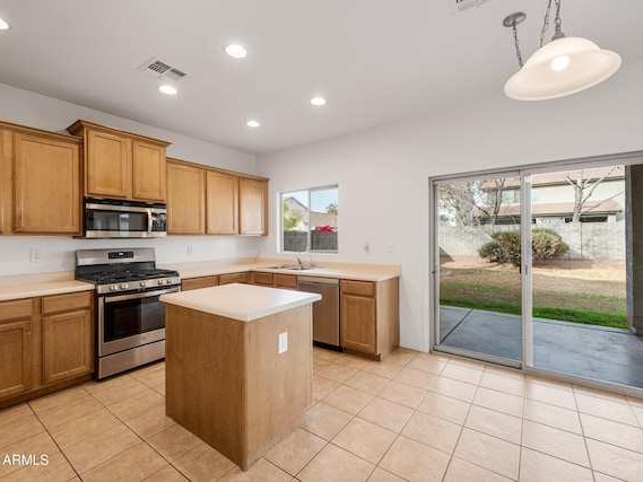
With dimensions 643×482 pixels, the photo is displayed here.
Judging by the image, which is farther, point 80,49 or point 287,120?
point 287,120

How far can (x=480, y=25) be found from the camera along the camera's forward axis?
6.61 feet

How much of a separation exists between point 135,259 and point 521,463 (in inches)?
160

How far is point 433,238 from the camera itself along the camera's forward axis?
11.5 feet

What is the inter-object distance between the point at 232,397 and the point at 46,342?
6.36 ft

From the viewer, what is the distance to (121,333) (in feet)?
9.82

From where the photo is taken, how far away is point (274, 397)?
1.94m

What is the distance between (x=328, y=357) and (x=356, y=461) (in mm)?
1619

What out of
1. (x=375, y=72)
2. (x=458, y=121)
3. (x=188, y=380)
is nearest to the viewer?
(x=188, y=380)

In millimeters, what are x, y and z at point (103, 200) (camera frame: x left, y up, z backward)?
(2218, 415, -3135)

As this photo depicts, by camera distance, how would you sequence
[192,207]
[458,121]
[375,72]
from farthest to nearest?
[192,207]
[458,121]
[375,72]

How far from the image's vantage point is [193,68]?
2.57 metres

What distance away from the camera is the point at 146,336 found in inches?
125

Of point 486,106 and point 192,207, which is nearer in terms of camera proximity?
point 486,106

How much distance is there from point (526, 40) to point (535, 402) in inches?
110

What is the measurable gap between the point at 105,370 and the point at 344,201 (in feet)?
10.5

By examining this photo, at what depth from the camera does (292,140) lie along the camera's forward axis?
4.43m

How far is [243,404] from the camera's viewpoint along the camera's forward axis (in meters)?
1.76

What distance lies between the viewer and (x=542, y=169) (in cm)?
284

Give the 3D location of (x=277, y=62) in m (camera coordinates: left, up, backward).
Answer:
(0.36, 1.47, -2.49)

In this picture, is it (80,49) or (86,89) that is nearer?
(80,49)

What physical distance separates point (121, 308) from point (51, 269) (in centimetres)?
87

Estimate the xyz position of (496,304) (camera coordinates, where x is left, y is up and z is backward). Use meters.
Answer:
(-1.91, -0.69, -3.25)
